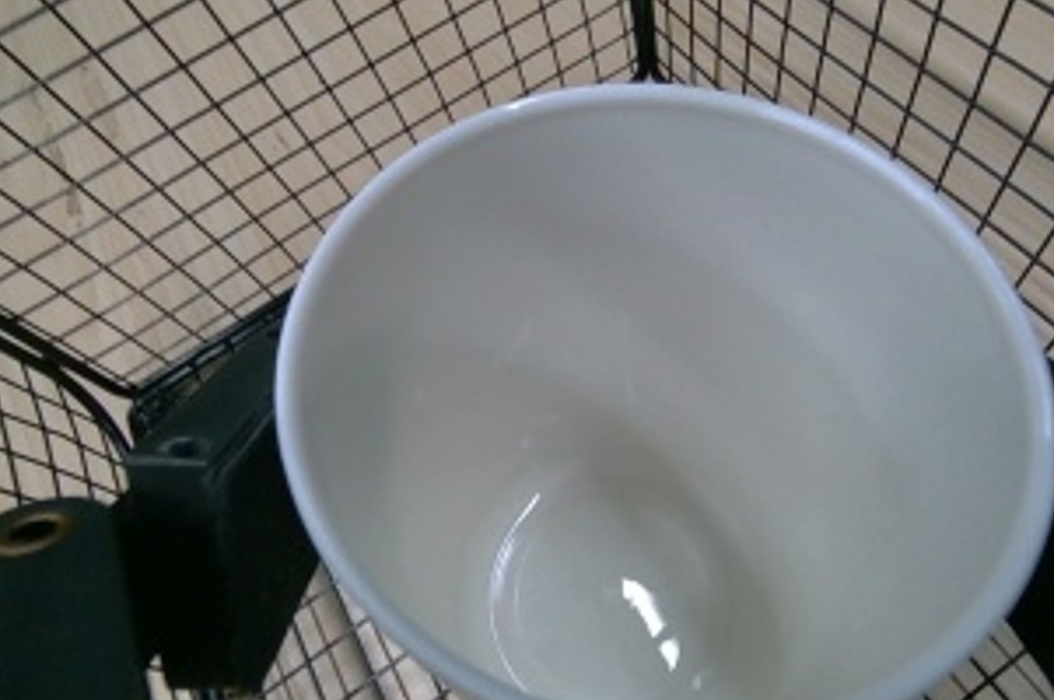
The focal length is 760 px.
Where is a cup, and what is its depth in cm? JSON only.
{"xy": [670, 404], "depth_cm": 10.8}
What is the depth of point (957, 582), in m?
0.06
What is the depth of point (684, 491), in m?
0.12
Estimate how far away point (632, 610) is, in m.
0.12
